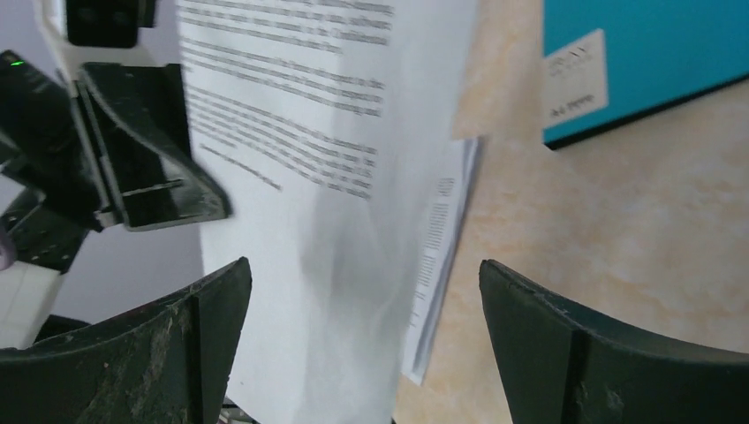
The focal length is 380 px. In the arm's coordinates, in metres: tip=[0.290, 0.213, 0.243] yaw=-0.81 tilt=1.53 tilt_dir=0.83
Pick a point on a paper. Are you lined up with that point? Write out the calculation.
Paper: pixel (301, 177)
Going straight down, the gripper lands at: (364, 267)
Error right in the picture ~ 0.000 m
Error up in the picture ~ 0.032 m
Picture right, in the arm's axes = (cos(yaw), sin(yaw)) = (cos(-0.81), sin(-0.81)) = (0.689, -0.724)
Picture up, in the arm's axes = (-sin(yaw), cos(yaw)) = (0.724, 0.689)
Move = error right * picture right + error up * picture up = 0.000 * (0.689, -0.724) + 0.032 * (0.724, 0.689) = (0.023, 0.022) m
New position = tip + move = (0.290, 0.213) + (0.023, 0.022) = (0.313, 0.235) m
Distance to move = sqrt(0.023**2 + 0.022**2) = 0.032 m
Lined up (within 0.02 m)? 0.032 >= 0.02, so no
